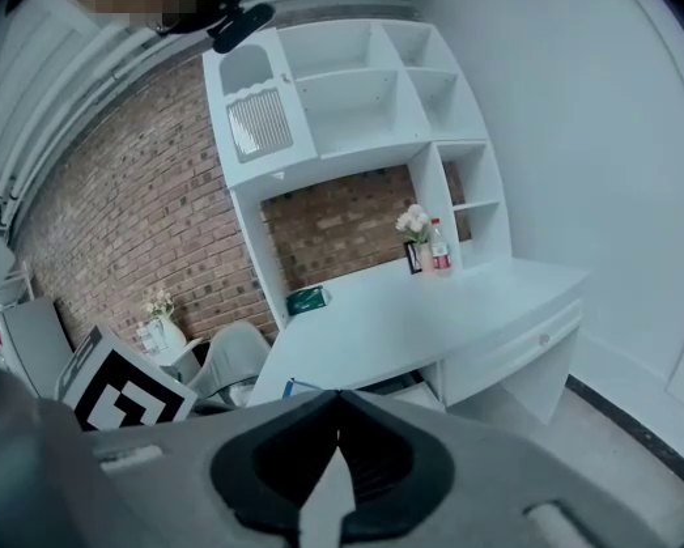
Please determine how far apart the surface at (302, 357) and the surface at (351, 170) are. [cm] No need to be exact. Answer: 74
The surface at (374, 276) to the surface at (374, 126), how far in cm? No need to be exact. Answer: 71
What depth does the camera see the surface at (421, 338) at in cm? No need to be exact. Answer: 40
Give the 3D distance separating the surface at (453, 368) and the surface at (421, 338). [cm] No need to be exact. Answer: 9
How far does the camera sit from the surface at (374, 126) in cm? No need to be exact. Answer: 81
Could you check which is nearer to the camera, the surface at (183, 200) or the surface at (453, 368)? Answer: surface at (453, 368)
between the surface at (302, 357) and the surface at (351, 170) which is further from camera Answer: surface at (351, 170)
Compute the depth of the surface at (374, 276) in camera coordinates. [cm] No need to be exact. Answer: 92
